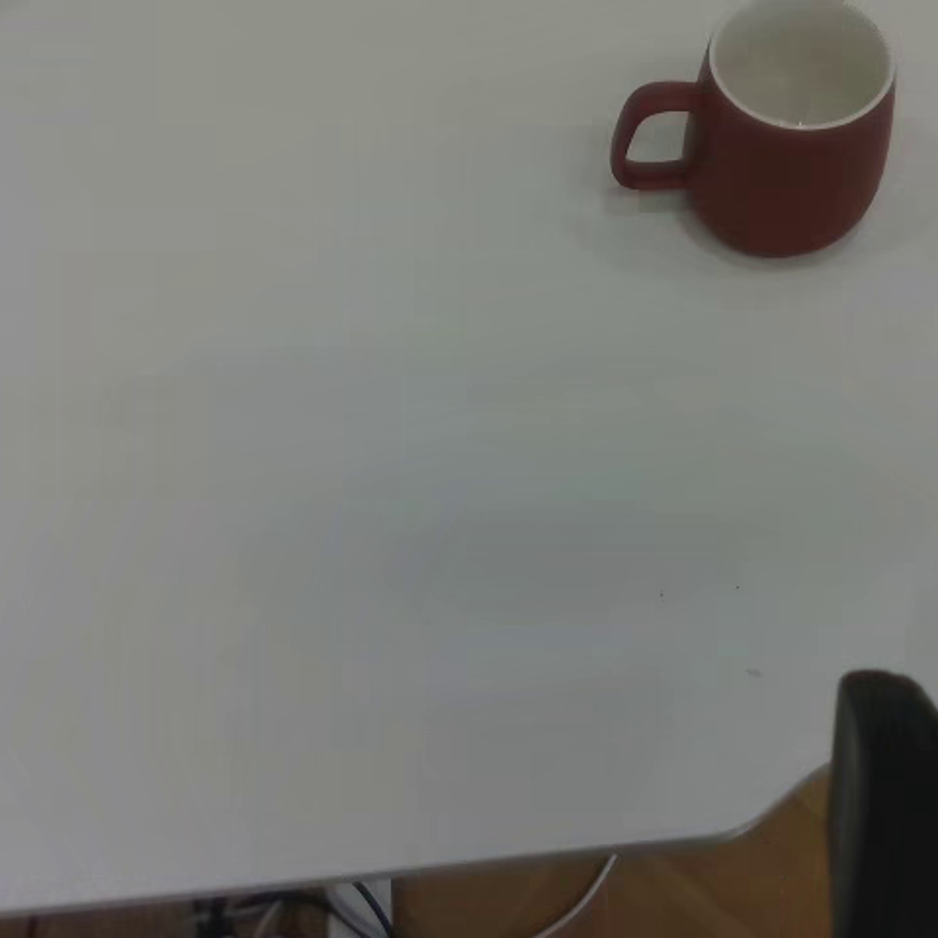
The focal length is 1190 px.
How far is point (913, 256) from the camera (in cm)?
56.0
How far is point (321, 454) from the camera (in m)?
0.51
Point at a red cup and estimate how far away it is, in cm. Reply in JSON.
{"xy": [800, 135], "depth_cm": 48.6}
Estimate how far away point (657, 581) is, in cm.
48.8
